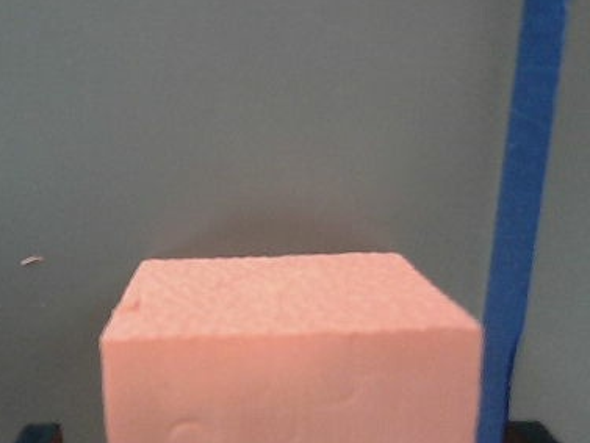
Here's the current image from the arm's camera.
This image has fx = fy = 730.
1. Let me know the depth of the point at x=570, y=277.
The camera is 177 millimetres from the point at x=570, y=277.
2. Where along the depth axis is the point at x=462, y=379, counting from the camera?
The point at x=462, y=379 sits about 112 millimetres away.
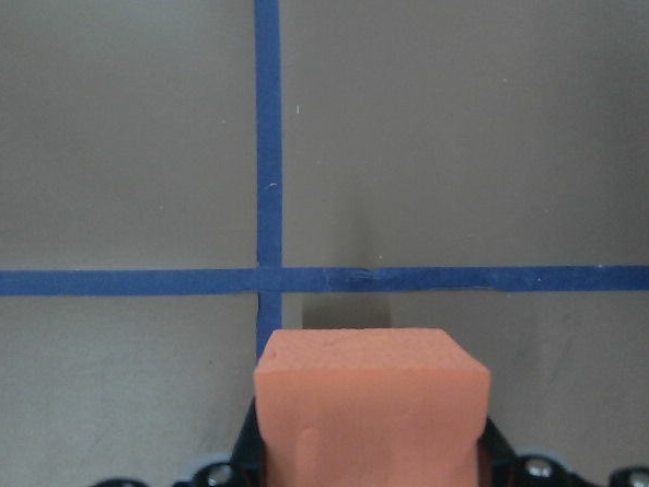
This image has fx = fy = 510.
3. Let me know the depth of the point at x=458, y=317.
The camera is 198 millimetres from the point at x=458, y=317.
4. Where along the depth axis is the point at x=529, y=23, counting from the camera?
The point at x=529, y=23 sits about 202 millimetres away.
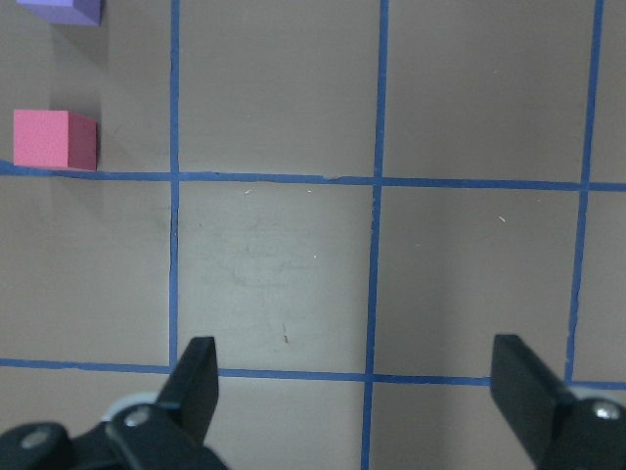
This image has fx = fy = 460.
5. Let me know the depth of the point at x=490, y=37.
The camera is 517 millimetres from the point at x=490, y=37.
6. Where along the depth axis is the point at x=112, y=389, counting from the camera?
The point at x=112, y=389 sits about 564 millimetres away.
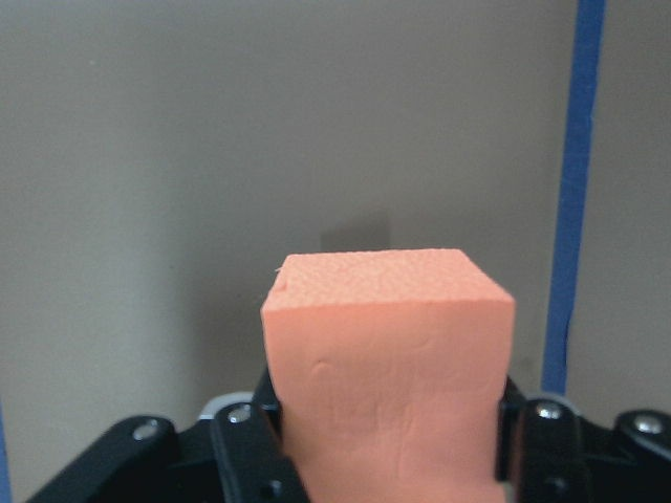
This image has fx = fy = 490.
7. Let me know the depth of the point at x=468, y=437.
The camera is 110 millimetres from the point at x=468, y=437.
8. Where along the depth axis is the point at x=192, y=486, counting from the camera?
The point at x=192, y=486 sits about 98 millimetres away.
